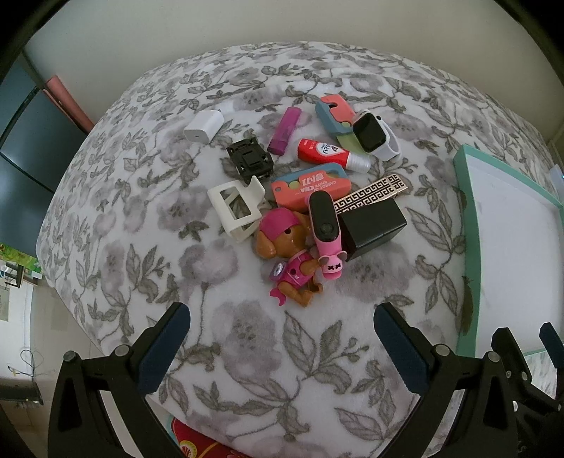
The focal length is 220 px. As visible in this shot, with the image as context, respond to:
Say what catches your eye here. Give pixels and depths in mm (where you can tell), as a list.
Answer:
- white charger (204, 126): 232 mm
- white smartwatch (375, 136): 177 mm
- red tube (331, 155): 195 mm
- pink fitness band (324, 233)
- blanket (141, 218): 232 mm
- black box (374, 224): 146 mm

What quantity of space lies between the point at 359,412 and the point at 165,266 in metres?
0.235

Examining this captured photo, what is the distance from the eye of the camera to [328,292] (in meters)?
0.174

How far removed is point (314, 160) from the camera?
0.204 meters

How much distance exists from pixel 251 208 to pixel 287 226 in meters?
0.045

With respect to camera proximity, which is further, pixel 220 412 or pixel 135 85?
pixel 135 85

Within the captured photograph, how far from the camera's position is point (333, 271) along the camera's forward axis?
5.84 inches

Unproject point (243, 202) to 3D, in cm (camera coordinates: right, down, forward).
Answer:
(-3.8, -4.0, 20.9)

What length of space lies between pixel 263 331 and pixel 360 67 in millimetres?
430

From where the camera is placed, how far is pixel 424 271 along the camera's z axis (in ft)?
0.539

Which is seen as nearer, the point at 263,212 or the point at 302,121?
the point at 263,212

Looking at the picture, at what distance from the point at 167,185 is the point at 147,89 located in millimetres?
427

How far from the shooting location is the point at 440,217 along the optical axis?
17.6 cm

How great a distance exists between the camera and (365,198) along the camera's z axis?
7.07 inches

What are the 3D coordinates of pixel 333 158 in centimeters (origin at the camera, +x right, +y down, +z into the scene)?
(5.1, -8.2, 19.5)

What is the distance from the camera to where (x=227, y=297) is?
0.185 m

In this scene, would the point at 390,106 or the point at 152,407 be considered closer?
the point at 152,407

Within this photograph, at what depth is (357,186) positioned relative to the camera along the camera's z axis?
200mm
